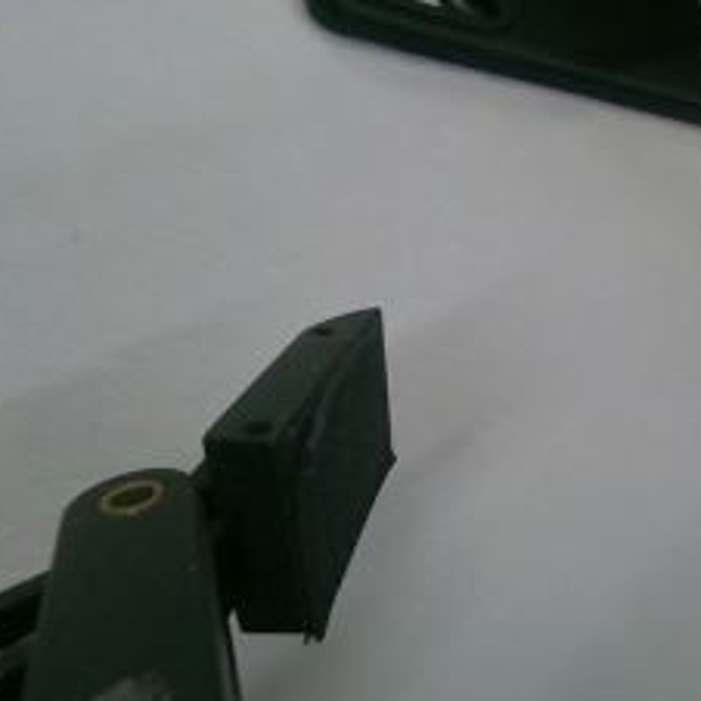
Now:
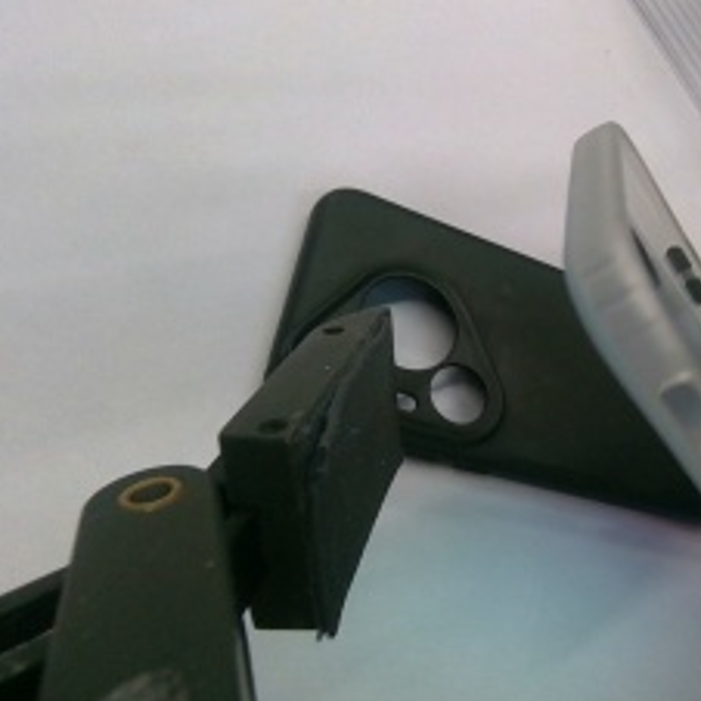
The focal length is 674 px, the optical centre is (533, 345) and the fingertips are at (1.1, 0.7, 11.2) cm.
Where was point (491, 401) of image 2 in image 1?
[501, 7]
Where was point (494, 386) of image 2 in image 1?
out of view
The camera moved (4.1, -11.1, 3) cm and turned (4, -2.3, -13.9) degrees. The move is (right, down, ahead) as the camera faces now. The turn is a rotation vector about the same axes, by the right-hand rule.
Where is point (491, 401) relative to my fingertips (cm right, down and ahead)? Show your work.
Same point in image 1: (501, 7)
Lens distortion: small
Without the rotation = (501, 7) rotated by (-4, 2.3, 13.9) degrees = (602, 69)
Parallax in y = 69 - 401 = -332 px
Pixels from centre = 69 - 345 = -276 px
Depth = (focal length × move down - pixels from centre × move ahead) / parallax = (674 × (-11.1) - (-276) × 3) / (-332) = (-7481.4 - (-828)) / (-332) = -6653.4 / (-332) = 20.0 cm
Right of the camera = (x - centre x) × depth / focal length = (491 - 533) × 20.0 / 674 = -1.2 cm
Down from the camera = (y - centre y) × depth / focal length = (401 - 345) × 20.0 / 674 = 1.7 cm
Offset = (right, down, depth) - fingertips = (-1.2, 1.7, 20.0) - (1.1, 0.7, 11.2) = (-2.3, 1.0, 8.8) cm
Would closing now pinch that exact spot? no
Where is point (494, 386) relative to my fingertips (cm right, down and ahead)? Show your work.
Same point in image 1: out of view, so can't triangulate
Depth by eye ≈ 20.0 cm
Right of the camera = (x - centre x) × depth / focal length = (494 - 533) × 20.0 / 674 = -1.2 cm
Down from the camera = (y - centre y) × depth / focal length = (386 - 345) × 20.0 / 674 = 1.2 cm
Offset = (right, down, depth) - fingertips = (-1.2, 1.2, 20.0) - (1.1, 0.7, 11.2) = (-2.3, 0.5, 8.8) cm
Would closing now pinch that exact spot? no
